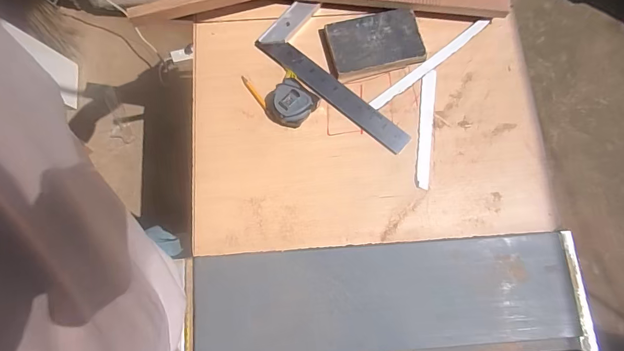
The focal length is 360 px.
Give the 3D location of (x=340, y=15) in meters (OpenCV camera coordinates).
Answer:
(0.050, -0.282, 0.636)

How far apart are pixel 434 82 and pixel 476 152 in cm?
13.6

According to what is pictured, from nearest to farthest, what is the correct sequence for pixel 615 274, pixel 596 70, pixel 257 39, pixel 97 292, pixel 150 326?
pixel 97 292 < pixel 150 326 < pixel 257 39 < pixel 615 274 < pixel 596 70

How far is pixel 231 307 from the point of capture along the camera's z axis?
0.530 m

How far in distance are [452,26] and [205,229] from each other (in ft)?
1.773

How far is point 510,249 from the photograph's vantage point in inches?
21.35

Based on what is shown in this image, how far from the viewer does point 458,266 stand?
1.757ft

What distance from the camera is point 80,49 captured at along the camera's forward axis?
1446 millimetres

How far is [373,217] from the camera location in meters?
0.553

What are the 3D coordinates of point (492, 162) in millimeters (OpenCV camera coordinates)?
(289, -21, 575)

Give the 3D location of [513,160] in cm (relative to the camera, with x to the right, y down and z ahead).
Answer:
(32.5, -2.5, 57.9)

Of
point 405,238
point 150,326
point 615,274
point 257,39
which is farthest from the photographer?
point 615,274

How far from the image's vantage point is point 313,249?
1.785 ft

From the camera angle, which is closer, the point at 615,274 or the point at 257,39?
the point at 257,39

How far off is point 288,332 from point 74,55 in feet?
4.855

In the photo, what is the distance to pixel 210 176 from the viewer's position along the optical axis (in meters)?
0.573

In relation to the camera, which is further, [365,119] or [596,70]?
[596,70]

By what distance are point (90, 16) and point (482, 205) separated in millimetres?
1663

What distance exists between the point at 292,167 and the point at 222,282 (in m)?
0.204

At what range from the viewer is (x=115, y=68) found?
1.471 metres

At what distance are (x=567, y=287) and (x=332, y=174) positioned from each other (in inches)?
15.34

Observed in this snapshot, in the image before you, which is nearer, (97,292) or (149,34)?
(97,292)

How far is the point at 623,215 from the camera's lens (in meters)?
1.438
